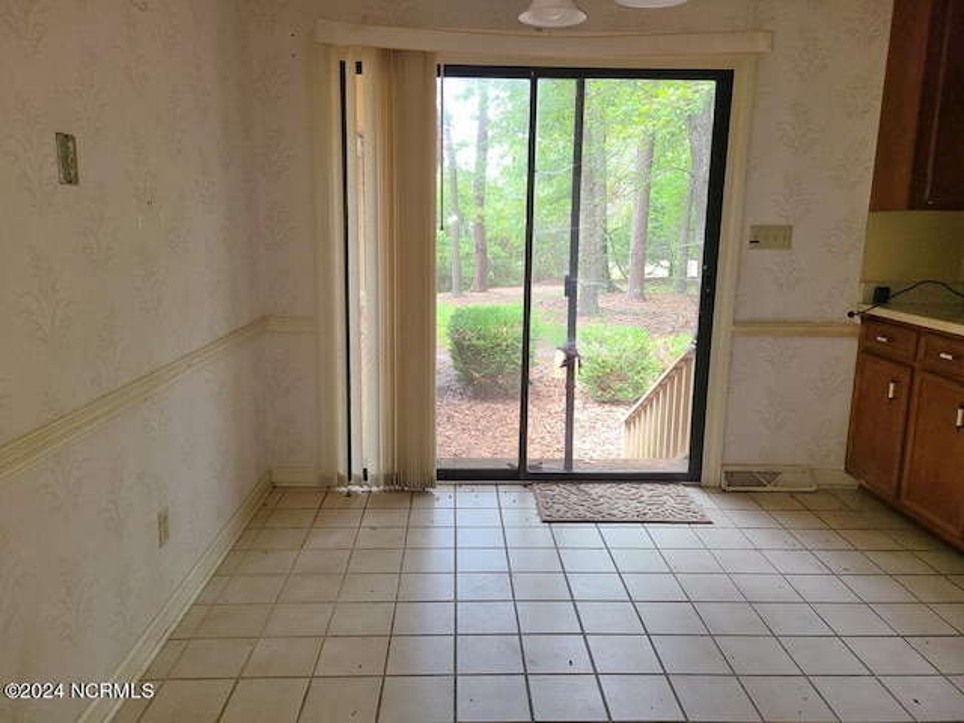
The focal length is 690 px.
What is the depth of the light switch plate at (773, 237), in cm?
324.0
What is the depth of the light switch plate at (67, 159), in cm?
156.8
